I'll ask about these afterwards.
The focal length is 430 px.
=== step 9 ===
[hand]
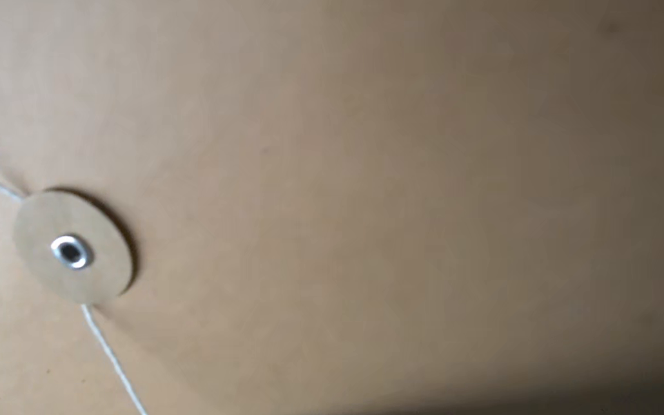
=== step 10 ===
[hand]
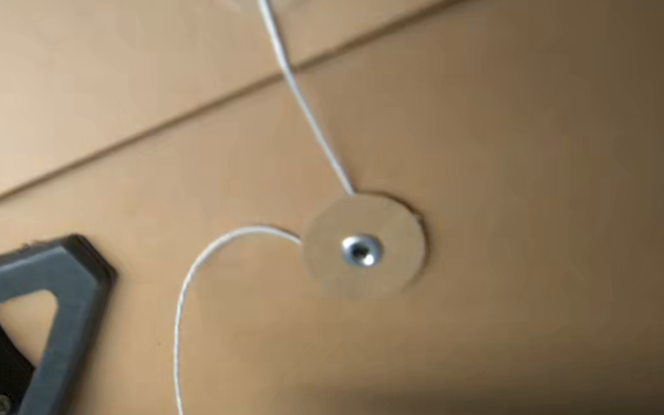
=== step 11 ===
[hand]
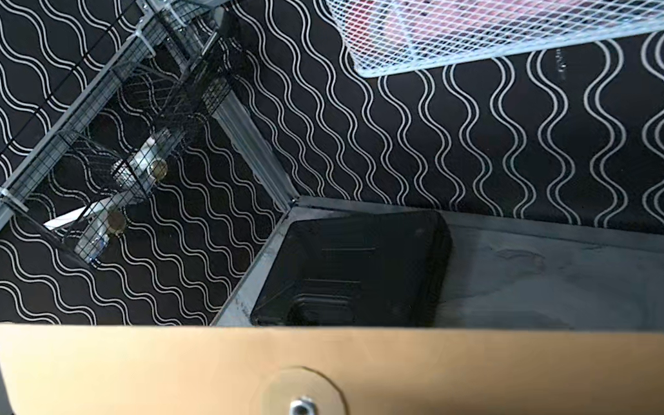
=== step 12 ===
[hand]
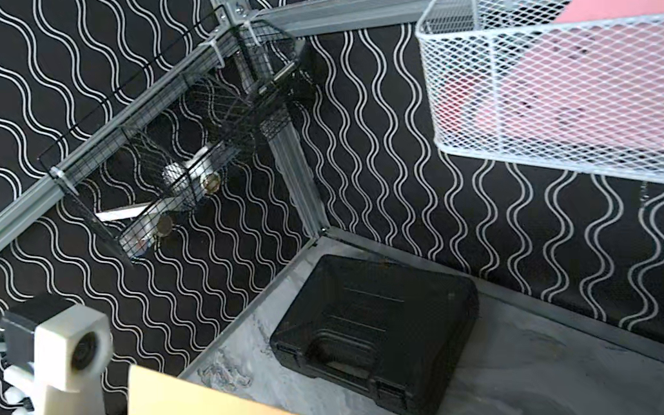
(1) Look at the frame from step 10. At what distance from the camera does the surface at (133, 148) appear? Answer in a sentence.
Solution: Looking through the camera, the surface at (133, 148) is about 0.079 metres away.
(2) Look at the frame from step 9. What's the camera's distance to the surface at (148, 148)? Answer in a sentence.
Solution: The photo places the surface at (148, 148) at a depth of 0.059 metres.
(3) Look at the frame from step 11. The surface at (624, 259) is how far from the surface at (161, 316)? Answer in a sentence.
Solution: The real-world distance between the surface at (161, 316) and the surface at (624, 259) is approximately 0.625 metres.
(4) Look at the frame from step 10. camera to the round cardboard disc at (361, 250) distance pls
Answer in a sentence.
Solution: The depth of the round cardboard disc at (361, 250) is 0.087 metres.
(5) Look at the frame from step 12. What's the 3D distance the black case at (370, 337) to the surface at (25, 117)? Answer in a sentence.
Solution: In the real scene, the black case at (370, 337) and the surface at (25, 117) are separated by 0.535 metres, point to point.
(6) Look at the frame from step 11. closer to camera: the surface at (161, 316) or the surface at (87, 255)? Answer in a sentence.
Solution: When the surface at (161, 316) and the surface at (87, 255) are compared by distance to the camera, the closer is the surface at (87, 255).
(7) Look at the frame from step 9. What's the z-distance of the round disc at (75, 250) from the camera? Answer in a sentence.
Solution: The depth at the round disc at (75, 250) is 0.065 metres.
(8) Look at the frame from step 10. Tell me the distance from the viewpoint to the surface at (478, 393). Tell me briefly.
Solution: The depth of the surface at (478, 393) is 0.097 metres.
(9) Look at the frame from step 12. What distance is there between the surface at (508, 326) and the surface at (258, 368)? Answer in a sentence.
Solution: The distance of the surface at (508, 326) from the surface at (258, 368) is about 0.355 metres.
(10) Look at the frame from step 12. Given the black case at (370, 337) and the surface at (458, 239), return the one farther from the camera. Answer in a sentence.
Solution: Comparing the surface at (458, 239) and the black case at (370, 337), the more distant object is the surface at (458, 239).
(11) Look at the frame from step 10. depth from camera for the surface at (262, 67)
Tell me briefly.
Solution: The depth of the surface at (262, 67) is 0.068 metres.
